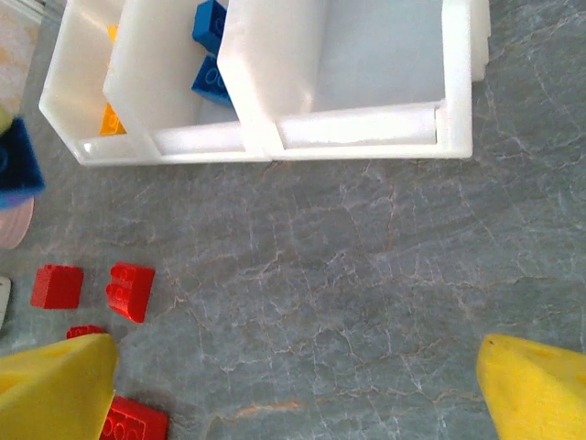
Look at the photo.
What's the distance from my viewpoint to the grey table at [385, 275]?
Options: 0.341 m | 0.209 m

0.209 m

From the camera, how far is pixel [188, 225]?
Options: 0.568 m | 0.165 m | 0.306 m

0.306 m

From this vantage point, how far off is pixel [179, 409]?
Options: 0.173 m | 0.271 m

0.271 m

How far away does pixel [474, 258] sit from the point where this was shot?
Options: 0.186 m | 0.113 m | 0.304 m

0.186 m

0.1 m: is pixel [533, 79] farther than that from the camera?
Options: Yes | No

Yes

